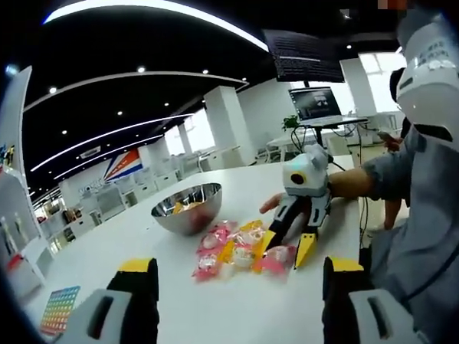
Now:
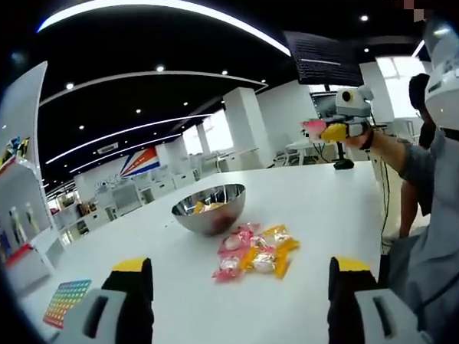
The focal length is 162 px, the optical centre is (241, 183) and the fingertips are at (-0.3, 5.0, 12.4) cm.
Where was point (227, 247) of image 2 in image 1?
[205, 246]
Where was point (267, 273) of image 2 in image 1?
[245, 269]
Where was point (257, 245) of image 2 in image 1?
[234, 242]
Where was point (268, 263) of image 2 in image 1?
[245, 260]
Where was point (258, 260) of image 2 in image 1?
[235, 258]
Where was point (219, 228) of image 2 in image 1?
[197, 227]
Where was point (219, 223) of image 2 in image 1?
[197, 222]
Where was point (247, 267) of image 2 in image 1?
[225, 265]
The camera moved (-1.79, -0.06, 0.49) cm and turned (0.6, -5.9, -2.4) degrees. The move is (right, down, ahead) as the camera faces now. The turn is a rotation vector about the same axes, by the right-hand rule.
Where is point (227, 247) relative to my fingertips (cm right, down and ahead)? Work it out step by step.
Match in image 1: (205, 246)
Lens distortion: small
Corrected for the turn = (205, 246) rotated by (-0.6, 5.9, 2.4) degrees = (219, 246)
Shift in x = 219 - 227 = -8 px, too small to triangulate
Depth by eye ≈ 30.8 cm
Right of the camera ≈ -2.7 cm
Down from the camera ≈ 13.0 cm
Offset = (right, down, depth) - fingertips = (-2.7, 13.0, 30.8) - (-0.3, 5.0, 12.4) = (-2.4, 8.0, 18.4) cm
Between the fingers? no
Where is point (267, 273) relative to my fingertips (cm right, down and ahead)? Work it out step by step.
Match in image 1: (245, 269)
Lens distortion: too large to triangulate
Depth by eye ≈ 22.9 cm
Right of the camera ≈ 4.3 cm
Down from the camera ≈ 14.5 cm
Offset = (right, down, depth) - fingertips = (4.3, 14.5, 22.9) - (-0.3, 5.0, 12.4) = (4.6, 9.5, 10.5) cm
Between the fingers? no
